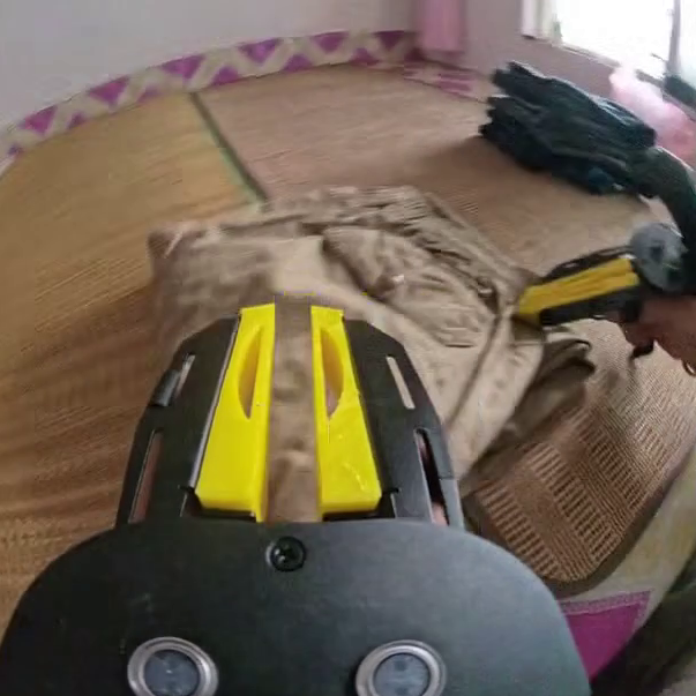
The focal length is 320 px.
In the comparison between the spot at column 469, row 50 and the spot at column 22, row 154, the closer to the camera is the spot at column 22, row 154.
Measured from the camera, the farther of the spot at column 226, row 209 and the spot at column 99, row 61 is the spot at column 99, row 61.
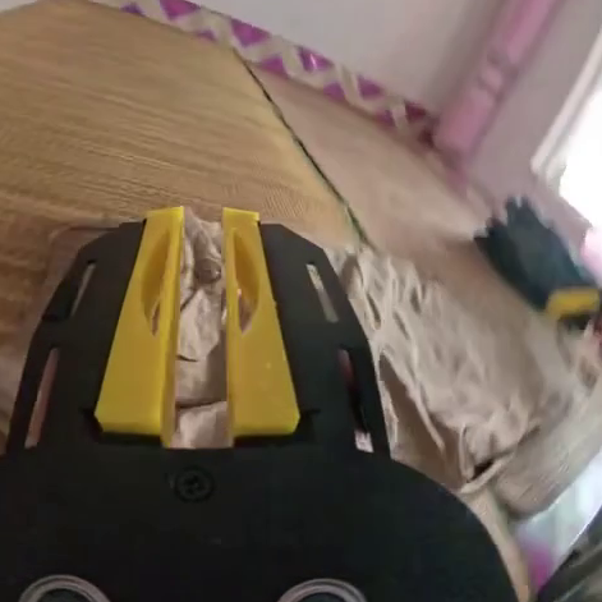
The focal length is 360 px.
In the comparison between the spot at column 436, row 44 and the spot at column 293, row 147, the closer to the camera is the spot at column 293, row 147.
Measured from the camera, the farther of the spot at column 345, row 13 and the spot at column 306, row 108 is the spot at column 345, row 13.
